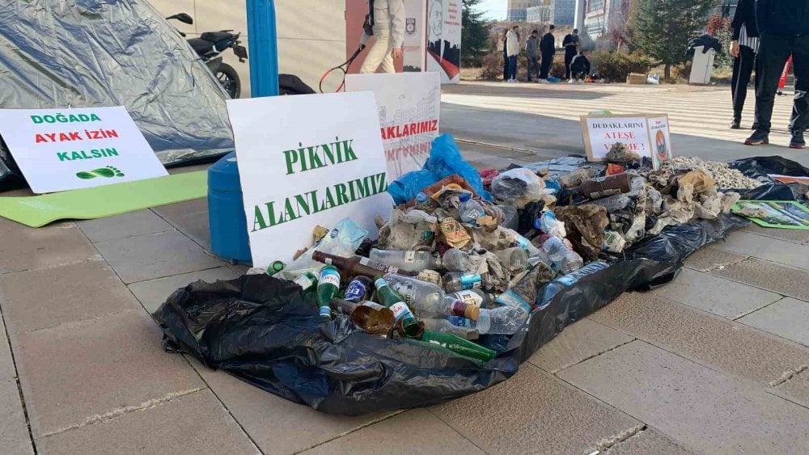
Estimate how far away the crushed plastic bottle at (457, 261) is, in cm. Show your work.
Edges: (441, 260), (470, 260)
Physical size ≈ 14.9 cm
Size in the image = 470 - 441 = 29 px
Focal length ≈ 600 px
Distance = focal length * physical size / size in the image = 600 * 14.9 / 29 = 308.3 cm
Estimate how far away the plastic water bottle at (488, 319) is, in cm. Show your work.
Edges: (448, 319), (526, 321)
Physical size ≈ 35.2 cm
Size in the image = sqrt((526 - 448)^2 + (321 - 319)^2) = 78 px
Distance = focal length * physical size / size in the image = 600 * 35.2 / 78 = 270.8 cm
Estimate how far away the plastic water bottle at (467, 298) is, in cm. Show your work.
Edges: (454, 292), (491, 304)
Physical size ≈ 18.5 cm
Size in the image = sqrt((491 - 454)^2 + (304 - 292)^2) = 39 px
Distance = focal length * physical size / size in the image = 600 * 18.5 / 39 = 284.6 cm
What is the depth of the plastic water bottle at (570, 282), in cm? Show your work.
Edges: (535, 309), (608, 263)
Physical size ≈ 42.5 cm
Size in the image = sqrt((608 - 535)^2 + (309 - 263)^2) = 86 px
Distance = focal length * physical size / size in the image = 600 * 42.5 / 86 = 296.5 cm
